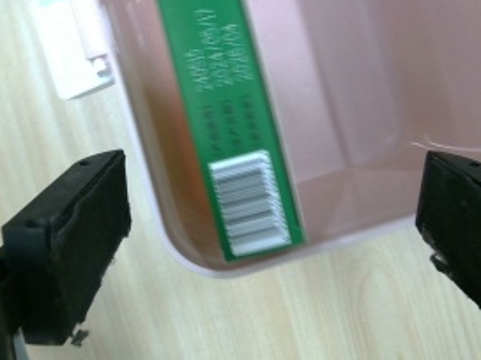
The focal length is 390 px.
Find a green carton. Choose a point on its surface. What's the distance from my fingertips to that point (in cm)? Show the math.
Where the fingertips would meet: at (270, 170), depth ≈ 11.2 cm
Green carton: at (232, 105), depth ≈ 12.5 cm
Forward = object depth - fingertip depth = 12.5 - 11.2 = 1.3 cm
Right of the fingertips ≈ -1.1 cm
Down from the fingertips ≈ -2.0 cm
Total distance = √(forward² + right² + down²) = √(1.3² + (-1.1)² + (-2.0)²) = 2.6 cm
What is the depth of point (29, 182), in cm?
27.0
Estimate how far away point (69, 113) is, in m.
0.268
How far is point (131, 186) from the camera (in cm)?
27.0
